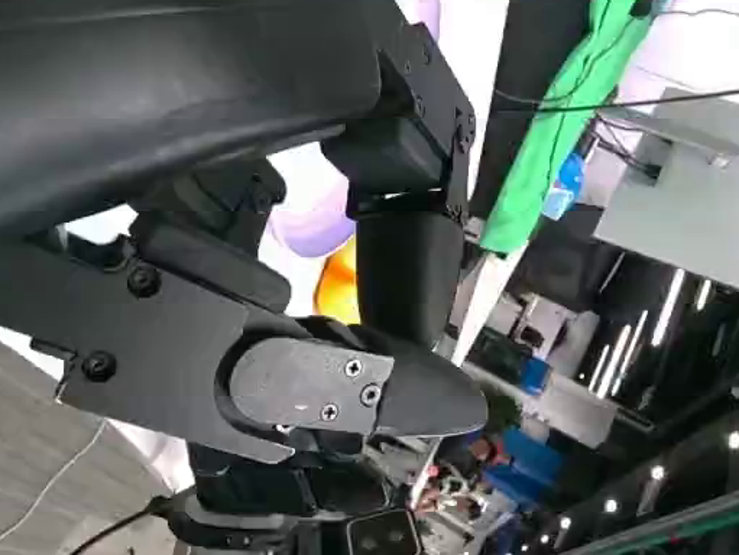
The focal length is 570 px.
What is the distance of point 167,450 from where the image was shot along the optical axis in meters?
0.368

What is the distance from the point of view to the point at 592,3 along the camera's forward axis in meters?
0.565

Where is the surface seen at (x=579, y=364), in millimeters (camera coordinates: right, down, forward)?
(1901, 796, 5126)

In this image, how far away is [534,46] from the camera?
25.08 inches

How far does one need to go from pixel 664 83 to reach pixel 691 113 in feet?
1.829

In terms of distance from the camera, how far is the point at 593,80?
2.531 feet

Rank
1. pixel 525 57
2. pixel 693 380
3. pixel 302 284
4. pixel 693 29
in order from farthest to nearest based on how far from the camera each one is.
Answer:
pixel 693 380, pixel 693 29, pixel 525 57, pixel 302 284

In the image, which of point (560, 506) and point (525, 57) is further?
point (560, 506)

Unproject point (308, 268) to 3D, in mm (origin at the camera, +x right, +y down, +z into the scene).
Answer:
(-46, -7, 439)

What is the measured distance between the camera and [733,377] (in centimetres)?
365.5

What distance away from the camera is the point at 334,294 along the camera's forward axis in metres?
0.466

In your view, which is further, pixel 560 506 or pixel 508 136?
pixel 560 506

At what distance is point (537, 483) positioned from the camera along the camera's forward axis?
5.104 metres

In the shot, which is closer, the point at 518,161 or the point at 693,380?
the point at 518,161

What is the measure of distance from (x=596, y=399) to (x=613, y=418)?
211 millimetres

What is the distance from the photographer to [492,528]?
17.154ft

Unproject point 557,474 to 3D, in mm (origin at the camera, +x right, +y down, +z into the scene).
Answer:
(1675, 1767, 5060)

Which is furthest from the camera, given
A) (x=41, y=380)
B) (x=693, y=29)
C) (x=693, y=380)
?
(x=693, y=380)

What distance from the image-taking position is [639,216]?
117.8cm

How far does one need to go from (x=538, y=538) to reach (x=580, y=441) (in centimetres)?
94.3

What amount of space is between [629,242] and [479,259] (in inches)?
12.43

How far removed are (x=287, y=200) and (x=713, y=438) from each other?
4.042 metres

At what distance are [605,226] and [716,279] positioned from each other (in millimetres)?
235
